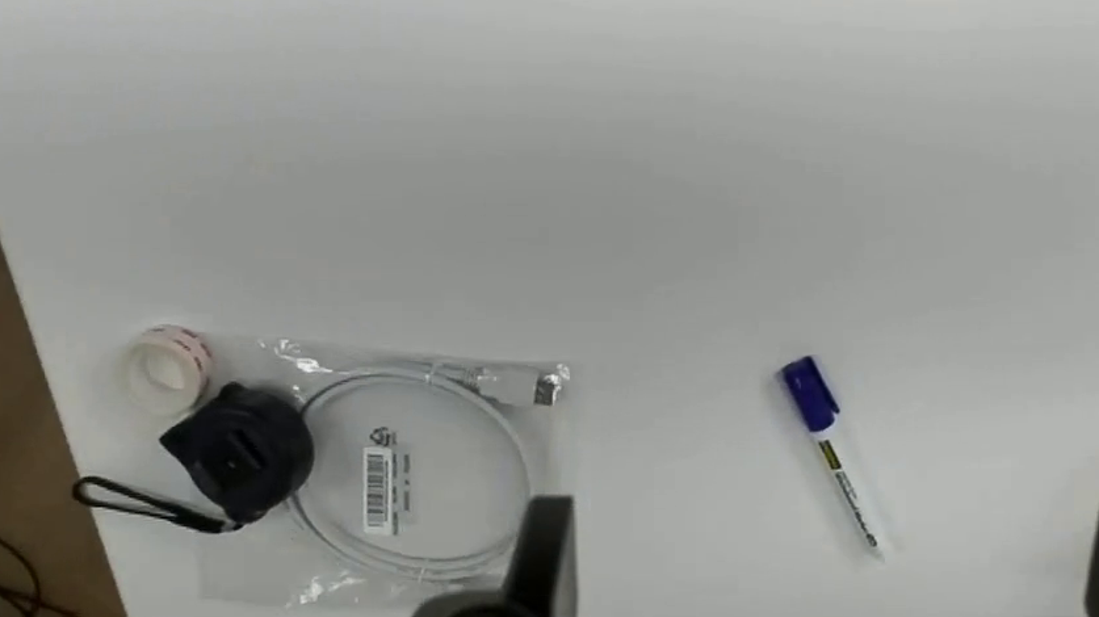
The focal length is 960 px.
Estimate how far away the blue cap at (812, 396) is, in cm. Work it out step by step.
Real size ≈ 4.0 cm
Opposite edges: (794, 362), (828, 427)
Apparent size = √((828 − 794)² + (427 − 362)²) = 73 px
Distance = focal length × real size / apparent size = 960 × 4.0 / 73 = 52.6 cm
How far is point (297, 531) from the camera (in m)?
0.535
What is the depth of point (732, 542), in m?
0.559
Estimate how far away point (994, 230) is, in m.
0.497
